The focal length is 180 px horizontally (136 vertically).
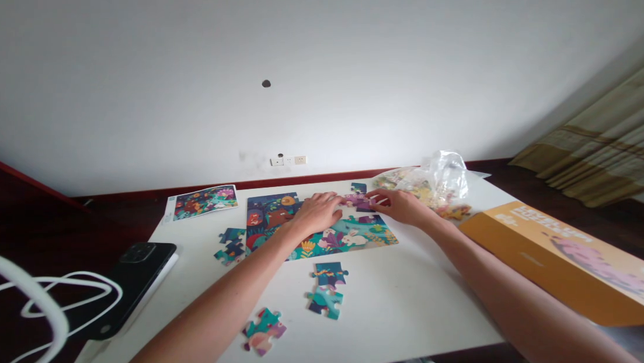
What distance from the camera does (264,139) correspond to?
4.182 feet

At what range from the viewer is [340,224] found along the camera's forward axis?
16.19 inches

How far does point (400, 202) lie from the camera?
377 mm

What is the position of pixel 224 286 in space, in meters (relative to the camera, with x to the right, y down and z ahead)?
(-0.137, 0.193, 0.229)

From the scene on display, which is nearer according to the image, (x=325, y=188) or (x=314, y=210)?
(x=314, y=210)

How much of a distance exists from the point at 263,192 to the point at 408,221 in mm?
362

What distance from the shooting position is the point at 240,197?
476 mm

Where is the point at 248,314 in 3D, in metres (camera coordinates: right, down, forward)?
(-0.105, 0.249, 0.232)

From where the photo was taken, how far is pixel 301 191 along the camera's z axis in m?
0.507

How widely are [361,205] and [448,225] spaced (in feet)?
0.569

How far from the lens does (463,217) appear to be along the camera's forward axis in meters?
0.442

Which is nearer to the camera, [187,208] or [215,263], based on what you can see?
[215,263]

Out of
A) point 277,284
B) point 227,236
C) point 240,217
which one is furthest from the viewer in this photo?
point 240,217

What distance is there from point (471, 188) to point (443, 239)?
28.3 centimetres

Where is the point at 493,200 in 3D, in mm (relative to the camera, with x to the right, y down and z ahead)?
(432, 66, 499)

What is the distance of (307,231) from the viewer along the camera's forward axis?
12.90 inches

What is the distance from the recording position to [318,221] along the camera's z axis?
352mm

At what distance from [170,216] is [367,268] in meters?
0.479

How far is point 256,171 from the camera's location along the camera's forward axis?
1350mm

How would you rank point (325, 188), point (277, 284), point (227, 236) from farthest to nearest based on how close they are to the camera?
point (325, 188)
point (227, 236)
point (277, 284)

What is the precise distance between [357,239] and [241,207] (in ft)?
0.970

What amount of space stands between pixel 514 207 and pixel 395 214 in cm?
24.5

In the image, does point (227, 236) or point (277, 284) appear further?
point (227, 236)
